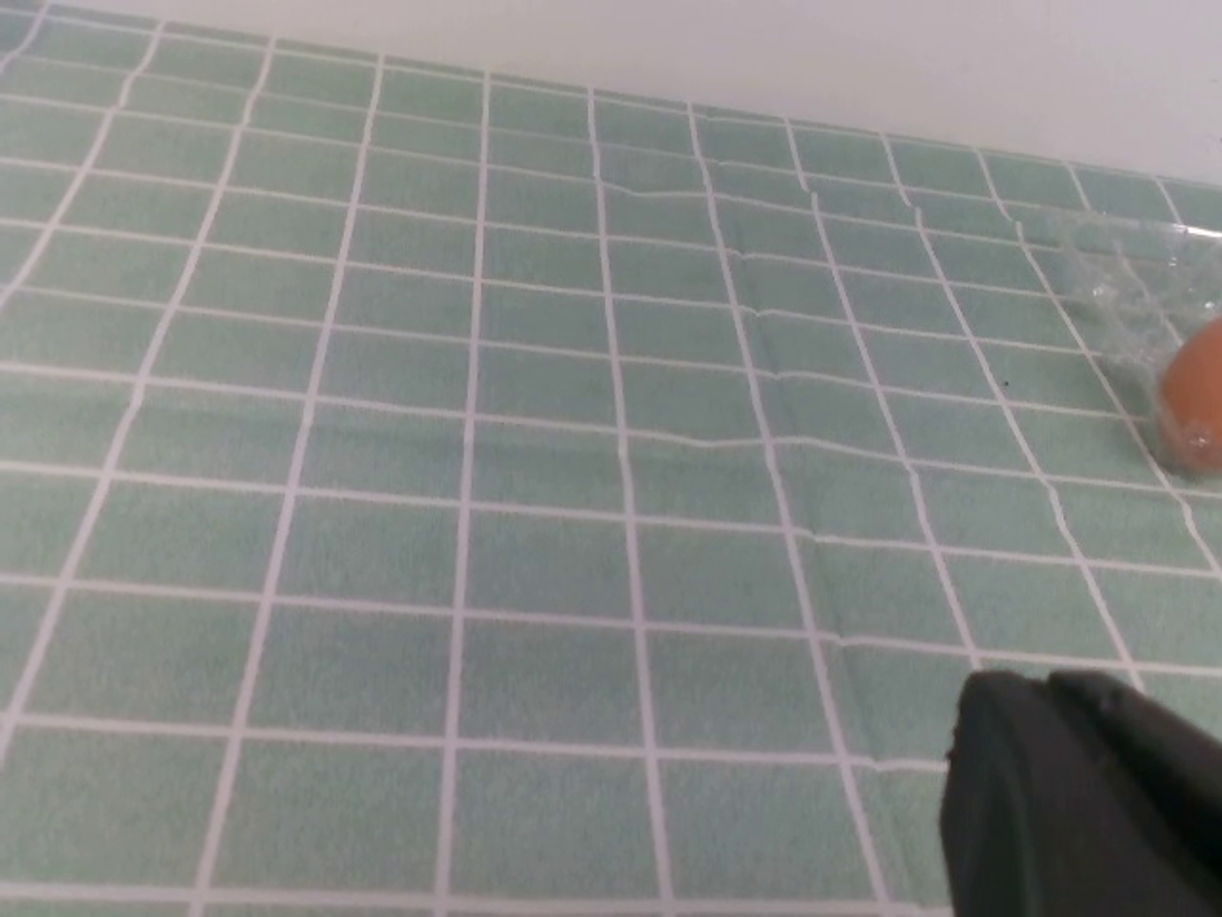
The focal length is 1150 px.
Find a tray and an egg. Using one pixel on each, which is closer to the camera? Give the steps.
Tray: at (1131, 287), depth ≈ 53.5 cm
Egg: at (1196, 394), depth ≈ 43.8 cm
Depths: 43.8 < 53.5
Closer to the camera: egg
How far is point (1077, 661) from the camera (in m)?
0.357
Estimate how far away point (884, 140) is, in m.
0.607
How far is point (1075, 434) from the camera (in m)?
0.445
